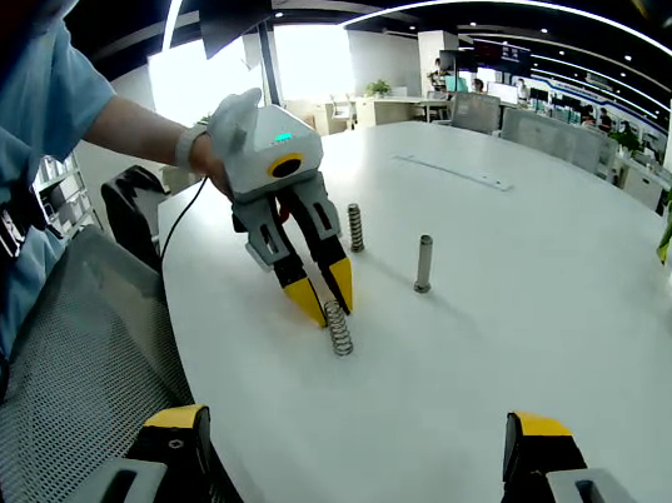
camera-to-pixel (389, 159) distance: 626 millimetres
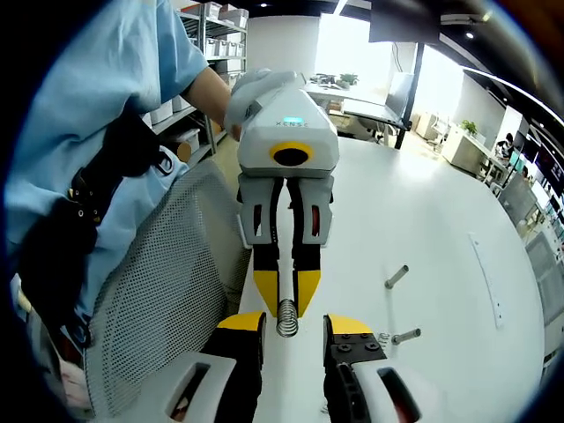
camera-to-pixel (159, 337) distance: 154 millimetres
